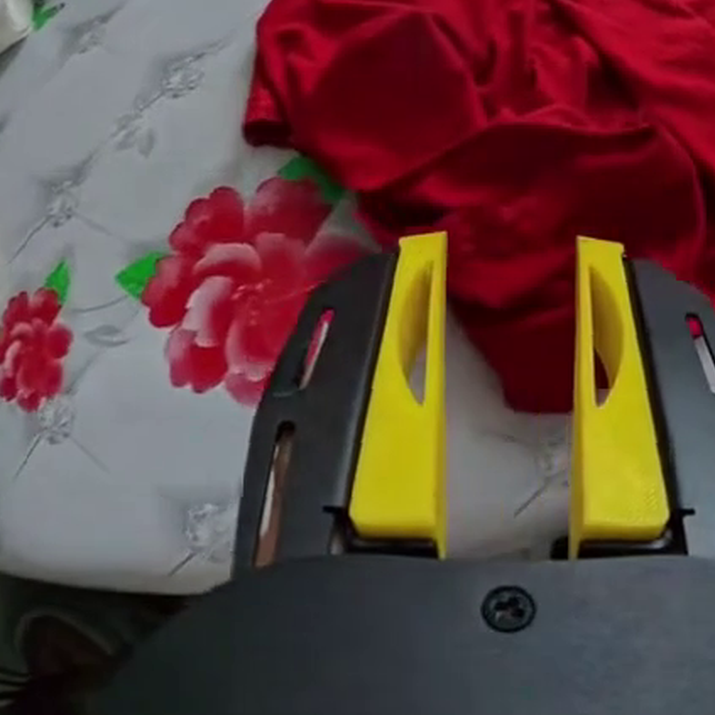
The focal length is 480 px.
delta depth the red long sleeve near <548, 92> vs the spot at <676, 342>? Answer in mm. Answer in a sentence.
From the camera, the red long sleeve near <548, 92> is more distant than the spot at <676, 342> by 139 mm.
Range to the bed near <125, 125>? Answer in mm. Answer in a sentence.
Looking through the camera, the bed near <125, 125> is about 273 mm away.
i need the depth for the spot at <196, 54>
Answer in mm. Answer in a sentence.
The spot at <196, 54> sits 268 mm from the camera.
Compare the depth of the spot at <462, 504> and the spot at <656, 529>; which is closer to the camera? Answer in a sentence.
Out of the spot at <462, 504> and the spot at <656, 529>, closest to the camera is the spot at <656, 529>.
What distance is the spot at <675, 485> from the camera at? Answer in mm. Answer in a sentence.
The distance from the camera to the spot at <675, 485> comes out to 61 mm.
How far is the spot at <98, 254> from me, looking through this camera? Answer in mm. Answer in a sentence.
The spot at <98, 254> sits 268 mm from the camera.
